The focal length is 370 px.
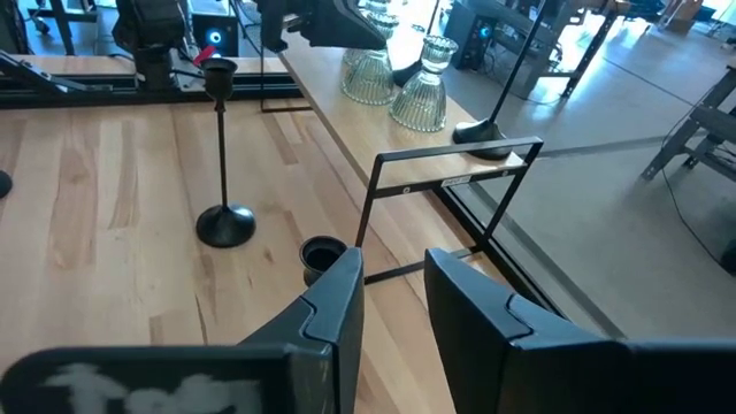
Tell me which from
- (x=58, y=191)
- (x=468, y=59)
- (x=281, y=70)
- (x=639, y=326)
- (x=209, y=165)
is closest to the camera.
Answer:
(x=58, y=191)

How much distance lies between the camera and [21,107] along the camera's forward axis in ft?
1.79

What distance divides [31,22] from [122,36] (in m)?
2.63

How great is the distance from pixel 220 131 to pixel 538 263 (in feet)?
5.70

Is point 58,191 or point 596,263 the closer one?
point 58,191

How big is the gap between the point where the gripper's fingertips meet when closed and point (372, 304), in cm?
32.2

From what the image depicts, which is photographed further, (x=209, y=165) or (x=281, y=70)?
(x=281, y=70)

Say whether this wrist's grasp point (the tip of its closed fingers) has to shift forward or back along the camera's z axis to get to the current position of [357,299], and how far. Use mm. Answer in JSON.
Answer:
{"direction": "back", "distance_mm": 31}

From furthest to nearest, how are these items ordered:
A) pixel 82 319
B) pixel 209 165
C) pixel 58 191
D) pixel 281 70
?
pixel 281 70, pixel 209 165, pixel 58 191, pixel 82 319

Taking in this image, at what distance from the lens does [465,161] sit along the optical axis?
0.40 meters

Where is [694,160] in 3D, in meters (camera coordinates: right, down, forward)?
(2.543, -0.343, 2.864)

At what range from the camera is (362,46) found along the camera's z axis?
1.344 ft

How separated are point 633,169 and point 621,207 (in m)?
0.60

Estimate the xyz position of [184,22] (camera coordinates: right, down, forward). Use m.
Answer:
(-0.283, -0.285, 0.579)

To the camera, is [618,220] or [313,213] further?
[618,220]

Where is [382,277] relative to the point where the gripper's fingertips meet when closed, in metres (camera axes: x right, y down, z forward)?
(0.009, 0.068, 0.336)

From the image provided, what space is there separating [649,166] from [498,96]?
1220 millimetres

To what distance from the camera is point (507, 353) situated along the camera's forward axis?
61 mm

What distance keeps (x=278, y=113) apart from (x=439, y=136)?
1.174 feet

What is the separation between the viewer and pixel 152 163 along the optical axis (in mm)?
515

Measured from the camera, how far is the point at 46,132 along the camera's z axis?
0.52 m

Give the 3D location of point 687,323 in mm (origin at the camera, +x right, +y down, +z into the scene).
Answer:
(1442, 534, 1660)

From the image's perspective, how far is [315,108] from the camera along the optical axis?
1.418 feet

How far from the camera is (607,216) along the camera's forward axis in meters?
2.17

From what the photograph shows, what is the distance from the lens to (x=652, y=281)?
5.987 ft

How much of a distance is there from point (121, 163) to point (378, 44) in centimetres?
37.9

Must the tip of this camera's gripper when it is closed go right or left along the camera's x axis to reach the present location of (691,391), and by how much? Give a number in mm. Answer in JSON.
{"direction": "right", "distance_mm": 21}
